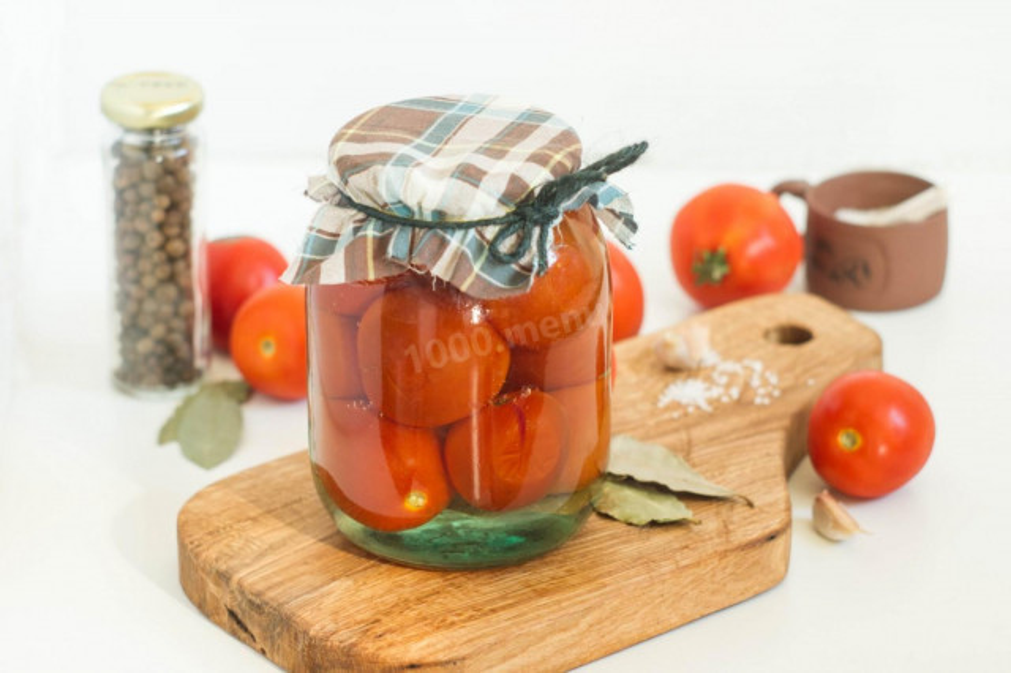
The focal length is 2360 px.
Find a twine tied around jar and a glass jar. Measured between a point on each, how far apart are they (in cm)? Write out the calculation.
Twine tied around jar: pixel (526, 210), depth ≈ 78.9 cm
Glass jar: pixel (458, 327), depth ≈ 80.4 cm
Difference in the image plane ≈ 4.5 cm
Depth difference = 80.4 - 78.9 = 1.5 cm
Straight-line distance = sqrt(difference in the image plane^2 + depth difference^2) = sqrt(4.5^2 + 1.5^2) = 4.7 cm
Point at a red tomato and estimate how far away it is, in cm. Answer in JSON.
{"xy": [428, 356], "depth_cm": 80.7}
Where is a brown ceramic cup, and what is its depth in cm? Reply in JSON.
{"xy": [871, 247], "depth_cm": 109.1}
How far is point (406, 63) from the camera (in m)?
1.374
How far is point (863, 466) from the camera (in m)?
0.927
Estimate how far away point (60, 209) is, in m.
1.251
